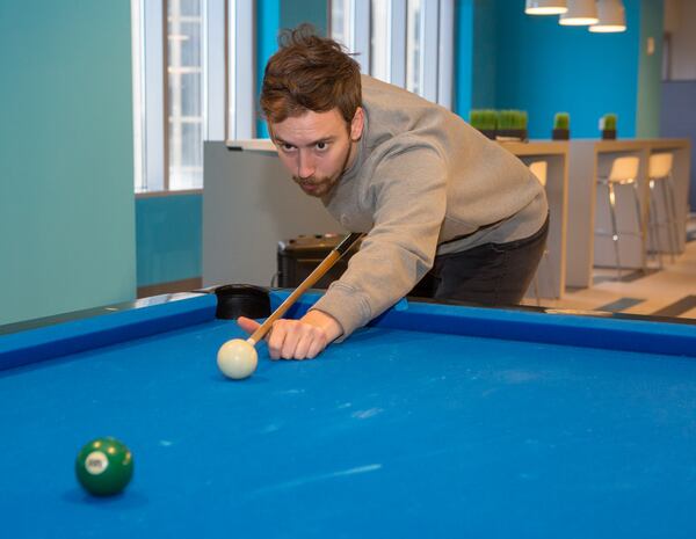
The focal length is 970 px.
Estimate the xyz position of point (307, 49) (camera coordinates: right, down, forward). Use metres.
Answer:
(-0.08, -0.41, 1.83)

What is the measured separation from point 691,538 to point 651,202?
253 inches

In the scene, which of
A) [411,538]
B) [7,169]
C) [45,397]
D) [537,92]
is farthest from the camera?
[537,92]

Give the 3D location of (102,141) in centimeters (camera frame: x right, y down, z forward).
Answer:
(-92, -48, 365)

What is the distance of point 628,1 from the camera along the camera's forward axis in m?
8.52

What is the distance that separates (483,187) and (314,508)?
4.70 ft

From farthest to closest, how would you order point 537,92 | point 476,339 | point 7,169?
point 537,92
point 7,169
point 476,339

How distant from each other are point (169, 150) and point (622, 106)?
4.62m

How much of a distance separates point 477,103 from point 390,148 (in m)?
7.04

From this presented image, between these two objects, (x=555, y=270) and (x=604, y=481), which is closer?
(x=604, y=481)

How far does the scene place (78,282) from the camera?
11.9ft

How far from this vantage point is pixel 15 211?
3.33 meters

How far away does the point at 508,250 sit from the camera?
244 cm

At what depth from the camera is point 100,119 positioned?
11.9ft

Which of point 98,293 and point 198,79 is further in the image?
point 198,79

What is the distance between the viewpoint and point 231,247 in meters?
4.23

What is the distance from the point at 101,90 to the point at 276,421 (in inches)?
106

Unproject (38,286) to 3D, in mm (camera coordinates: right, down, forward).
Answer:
(-1098, 62, 3459)

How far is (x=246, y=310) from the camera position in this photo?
5.97ft

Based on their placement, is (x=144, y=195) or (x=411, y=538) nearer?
(x=411, y=538)

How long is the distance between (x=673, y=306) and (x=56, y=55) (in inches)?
128

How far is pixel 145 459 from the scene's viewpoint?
105 cm

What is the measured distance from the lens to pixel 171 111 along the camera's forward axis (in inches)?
222
